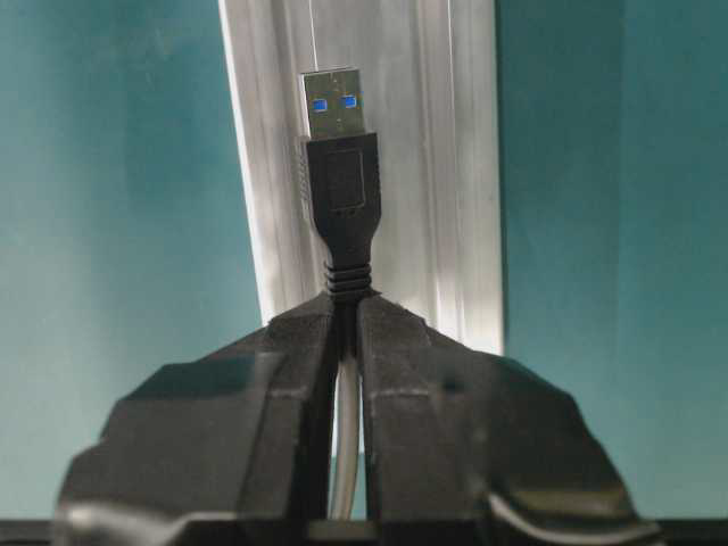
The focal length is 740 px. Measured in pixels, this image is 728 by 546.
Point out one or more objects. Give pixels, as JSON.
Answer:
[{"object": "USB cable", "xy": [342, 188]}]

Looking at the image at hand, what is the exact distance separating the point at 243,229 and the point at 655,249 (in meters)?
0.117

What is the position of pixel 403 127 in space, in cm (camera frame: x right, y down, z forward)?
(1.0, -3.8, 17.3)

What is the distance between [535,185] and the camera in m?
0.198

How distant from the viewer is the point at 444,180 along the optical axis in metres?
0.181

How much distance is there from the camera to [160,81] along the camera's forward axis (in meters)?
0.180

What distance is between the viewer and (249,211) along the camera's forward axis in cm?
18.2

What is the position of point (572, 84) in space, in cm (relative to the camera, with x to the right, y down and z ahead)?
(5.6, -5.4, 19.3)

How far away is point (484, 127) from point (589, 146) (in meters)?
0.039

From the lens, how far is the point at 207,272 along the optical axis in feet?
0.635

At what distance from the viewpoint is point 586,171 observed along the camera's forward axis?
20.0cm

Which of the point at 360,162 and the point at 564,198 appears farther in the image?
the point at 564,198

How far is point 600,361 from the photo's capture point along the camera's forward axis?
0.711 feet

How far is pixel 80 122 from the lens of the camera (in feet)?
0.592

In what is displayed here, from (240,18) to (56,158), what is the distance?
0.059 metres

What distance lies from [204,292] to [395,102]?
2.81 inches

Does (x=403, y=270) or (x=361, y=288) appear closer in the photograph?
(x=361, y=288)

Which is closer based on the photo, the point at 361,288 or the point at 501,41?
the point at 361,288
